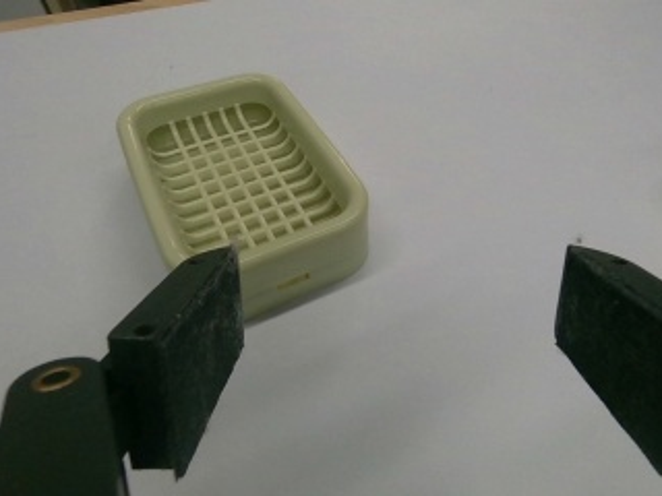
- distance from camera to the dish at pixel 245,187 (cm)?
= 21.0
- Is the camera more than 20 cm away from the surface at 218,364?
= No
- Give me the range from the camera to the surface at 129,447. In cm, please.
= 7.0
